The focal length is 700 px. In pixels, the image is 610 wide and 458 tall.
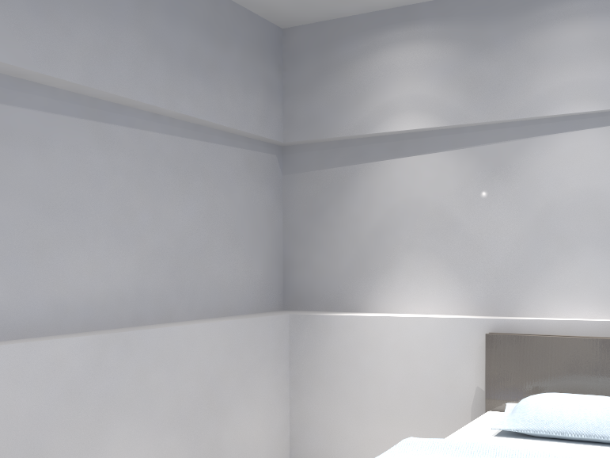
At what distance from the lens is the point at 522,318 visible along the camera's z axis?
12.3ft

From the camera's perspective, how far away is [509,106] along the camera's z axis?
12.7ft

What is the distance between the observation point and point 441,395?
390 cm

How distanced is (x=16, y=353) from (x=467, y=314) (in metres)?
2.40

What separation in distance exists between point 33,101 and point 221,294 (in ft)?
5.12

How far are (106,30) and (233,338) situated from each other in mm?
1712

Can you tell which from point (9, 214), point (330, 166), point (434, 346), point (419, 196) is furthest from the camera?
point (330, 166)

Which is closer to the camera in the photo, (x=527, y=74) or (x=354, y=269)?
(x=527, y=74)

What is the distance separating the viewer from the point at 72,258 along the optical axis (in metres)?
3.24

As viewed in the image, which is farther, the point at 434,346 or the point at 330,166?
the point at 330,166

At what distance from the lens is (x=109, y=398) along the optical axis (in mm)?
3191

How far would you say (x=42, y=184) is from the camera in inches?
123

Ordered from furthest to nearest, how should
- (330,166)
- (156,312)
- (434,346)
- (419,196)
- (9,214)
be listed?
1. (330,166)
2. (419,196)
3. (434,346)
4. (156,312)
5. (9,214)

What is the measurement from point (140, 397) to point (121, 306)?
0.45 metres

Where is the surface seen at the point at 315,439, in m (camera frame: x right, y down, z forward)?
(0.06, 1.27, 4.22)

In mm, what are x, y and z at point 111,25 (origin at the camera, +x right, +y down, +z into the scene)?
(-893, -941, 3319)

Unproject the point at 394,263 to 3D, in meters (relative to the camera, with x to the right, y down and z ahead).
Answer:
(0.55, 0.21, 4.28)

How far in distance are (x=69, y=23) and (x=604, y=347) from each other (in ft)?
9.59

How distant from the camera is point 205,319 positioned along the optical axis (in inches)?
156

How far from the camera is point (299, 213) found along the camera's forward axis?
4651 mm

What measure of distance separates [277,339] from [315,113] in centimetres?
144

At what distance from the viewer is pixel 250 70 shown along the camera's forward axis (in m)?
4.30

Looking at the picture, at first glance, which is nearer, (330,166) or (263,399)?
(263,399)
